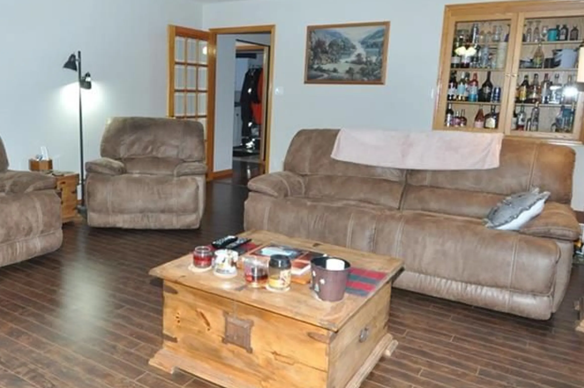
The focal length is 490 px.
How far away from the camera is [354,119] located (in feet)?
19.9

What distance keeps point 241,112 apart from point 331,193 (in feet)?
19.8

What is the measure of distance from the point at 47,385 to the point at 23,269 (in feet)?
5.04

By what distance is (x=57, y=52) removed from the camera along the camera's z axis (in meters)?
4.67

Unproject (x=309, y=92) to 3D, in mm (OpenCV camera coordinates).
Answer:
(200, -1307, 6299)

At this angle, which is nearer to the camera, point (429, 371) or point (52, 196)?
point (429, 371)

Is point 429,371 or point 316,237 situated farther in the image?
point 316,237

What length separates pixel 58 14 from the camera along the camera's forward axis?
4.61m

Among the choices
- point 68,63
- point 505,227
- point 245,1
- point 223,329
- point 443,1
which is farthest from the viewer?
point 245,1

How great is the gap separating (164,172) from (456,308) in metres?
2.71

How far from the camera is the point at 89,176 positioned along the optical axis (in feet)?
14.0

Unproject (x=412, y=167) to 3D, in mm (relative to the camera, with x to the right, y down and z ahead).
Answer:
(895, -211, 3897)

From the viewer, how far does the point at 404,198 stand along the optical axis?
3.82 meters

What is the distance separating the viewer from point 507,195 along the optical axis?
3.66 m

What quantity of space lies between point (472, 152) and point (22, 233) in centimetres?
330

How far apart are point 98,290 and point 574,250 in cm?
365

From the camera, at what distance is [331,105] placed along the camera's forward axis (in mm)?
6184

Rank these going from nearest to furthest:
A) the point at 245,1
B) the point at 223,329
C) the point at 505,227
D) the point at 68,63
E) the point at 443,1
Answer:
the point at 223,329, the point at 505,227, the point at 68,63, the point at 443,1, the point at 245,1

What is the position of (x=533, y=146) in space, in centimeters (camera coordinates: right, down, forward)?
(169, -35, 374)

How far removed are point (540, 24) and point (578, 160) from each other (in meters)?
1.41

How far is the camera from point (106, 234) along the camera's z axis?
4.16 meters

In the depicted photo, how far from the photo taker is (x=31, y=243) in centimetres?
335

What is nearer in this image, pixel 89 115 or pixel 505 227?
pixel 505 227
